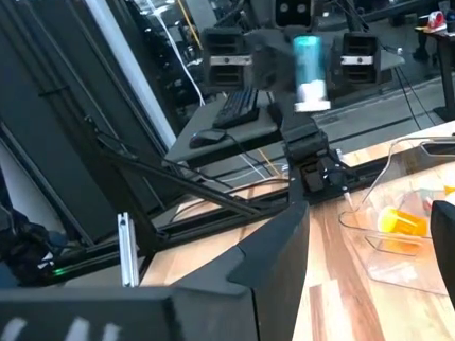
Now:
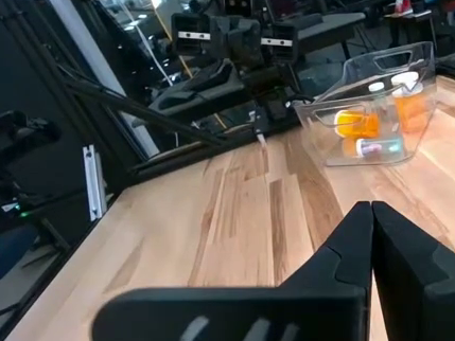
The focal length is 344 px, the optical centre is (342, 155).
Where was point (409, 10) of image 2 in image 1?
[443, 26]
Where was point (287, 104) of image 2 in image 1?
[325, 175]
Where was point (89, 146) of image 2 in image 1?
[124, 214]
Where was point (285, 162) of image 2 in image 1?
[324, 256]
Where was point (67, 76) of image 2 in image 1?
[105, 147]
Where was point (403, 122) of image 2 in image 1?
hidden
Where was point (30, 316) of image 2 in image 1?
out of view
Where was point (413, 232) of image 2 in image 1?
on the gripper
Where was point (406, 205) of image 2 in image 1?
out of view
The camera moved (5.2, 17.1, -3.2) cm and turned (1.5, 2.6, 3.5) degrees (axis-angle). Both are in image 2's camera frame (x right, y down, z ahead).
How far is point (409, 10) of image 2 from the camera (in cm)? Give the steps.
Match in image 1: (443, 26)
Lens distortion: small
With the camera's turn undone = (443, 26) rotated by (-1.5, -2.6, -3.5) degrees = (418, 32)
Parallax in y = 32 − 10 = 22 px
Pixels from centre = 32 − 155 = -123 px
Depth = (focal length × move down − pixels from centre × move ahead) / parallax = (344 × 17.1 − (-123) × (-3.2)) / 22 = (5882.4 − 393.6) / 22 = 5488.8 / 22 = 249.5 cm
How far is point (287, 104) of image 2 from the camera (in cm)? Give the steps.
Match in image 1: (325, 175)
Lens distortion: small
With the camera's turn undone = (325, 175) rotated by (-1.5, -2.6, -3.5) degrees = (311, 186)
Parallax in y = 186 − 104 = 82 px
Pixels from centre = 186 − 155 = 31 px
Depth = (focal length × move down − pixels from centre × move ahead) / parallax = (344 × 17.1 − 31 × (-3.2)) / 82 = (5882.4 − (-99.2)) / 82 = 5981.6 / 82 = 72.9 cm
